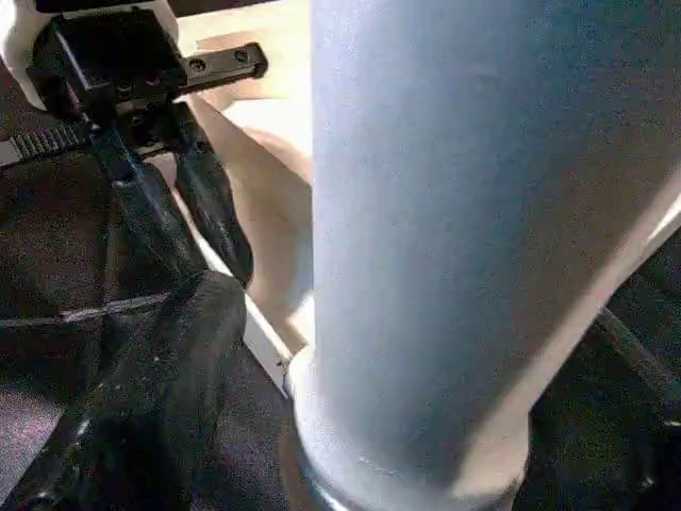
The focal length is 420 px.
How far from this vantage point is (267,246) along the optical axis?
0.680 feet

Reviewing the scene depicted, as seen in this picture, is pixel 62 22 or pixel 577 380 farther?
pixel 62 22

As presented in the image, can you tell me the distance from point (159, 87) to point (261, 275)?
0.307 feet

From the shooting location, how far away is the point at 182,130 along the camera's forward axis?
20.0 cm

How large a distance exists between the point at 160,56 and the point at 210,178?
56mm

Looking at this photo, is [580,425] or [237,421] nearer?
[580,425]

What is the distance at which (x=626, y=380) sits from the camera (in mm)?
67

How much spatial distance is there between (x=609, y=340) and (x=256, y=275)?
0.15 metres

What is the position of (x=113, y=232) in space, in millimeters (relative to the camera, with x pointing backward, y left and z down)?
(-204, 111, -14)

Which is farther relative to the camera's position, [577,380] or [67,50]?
[67,50]

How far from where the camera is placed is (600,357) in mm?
71

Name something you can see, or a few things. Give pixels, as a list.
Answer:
- tube (458, 213)

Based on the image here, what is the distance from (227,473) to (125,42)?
0.577ft

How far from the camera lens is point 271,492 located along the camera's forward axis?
134 millimetres

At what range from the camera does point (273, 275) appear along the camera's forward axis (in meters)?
0.20

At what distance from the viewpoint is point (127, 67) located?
0.571 ft

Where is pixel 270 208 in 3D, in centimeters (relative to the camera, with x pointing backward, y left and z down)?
(-22.4, 3.7, -2.8)

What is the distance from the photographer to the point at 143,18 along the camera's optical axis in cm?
18.1
